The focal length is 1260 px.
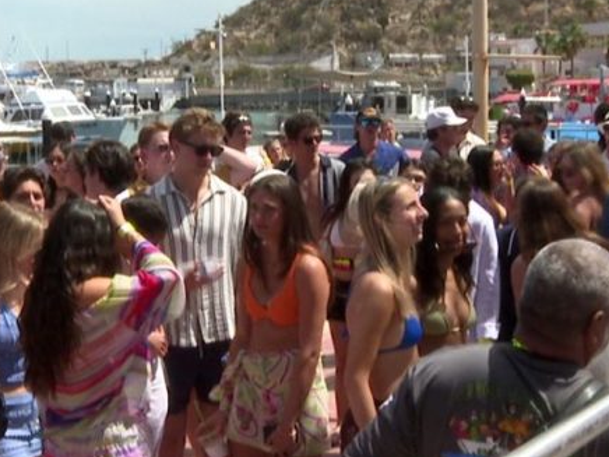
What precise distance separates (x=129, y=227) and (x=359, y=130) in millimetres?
4476

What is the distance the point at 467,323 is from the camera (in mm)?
4796

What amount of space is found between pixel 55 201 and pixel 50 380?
3.38 m

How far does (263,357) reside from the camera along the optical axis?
472 cm

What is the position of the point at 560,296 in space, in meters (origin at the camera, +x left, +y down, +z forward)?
(-0.52, 0.14, 2.50)

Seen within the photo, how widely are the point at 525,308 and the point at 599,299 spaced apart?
0.15m

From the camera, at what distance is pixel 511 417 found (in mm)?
2521

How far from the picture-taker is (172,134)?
5.64m

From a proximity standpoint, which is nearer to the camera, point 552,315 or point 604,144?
point 552,315

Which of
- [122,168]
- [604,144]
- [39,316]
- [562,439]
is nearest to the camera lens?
[562,439]

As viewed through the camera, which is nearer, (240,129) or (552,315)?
(552,315)

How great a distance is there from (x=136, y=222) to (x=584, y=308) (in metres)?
2.93

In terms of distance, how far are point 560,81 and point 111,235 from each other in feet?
233

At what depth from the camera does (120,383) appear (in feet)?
12.9

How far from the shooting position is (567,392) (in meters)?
2.53

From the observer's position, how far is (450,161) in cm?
579

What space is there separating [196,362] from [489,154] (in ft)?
7.44

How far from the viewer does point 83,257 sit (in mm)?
3838

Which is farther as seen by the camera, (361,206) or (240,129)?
(240,129)

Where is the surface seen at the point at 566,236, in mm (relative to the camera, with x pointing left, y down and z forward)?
(-1017, 33, 4823)

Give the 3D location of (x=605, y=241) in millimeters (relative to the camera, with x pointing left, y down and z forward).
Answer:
(-1297, 55, 5339)

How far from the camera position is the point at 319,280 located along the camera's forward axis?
4591 mm

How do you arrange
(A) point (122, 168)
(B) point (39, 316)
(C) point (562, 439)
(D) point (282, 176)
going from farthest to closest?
(A) point (122, 168) → (D) point (282, 176) → (B) point (39, 316) → (C) point (562, 439)
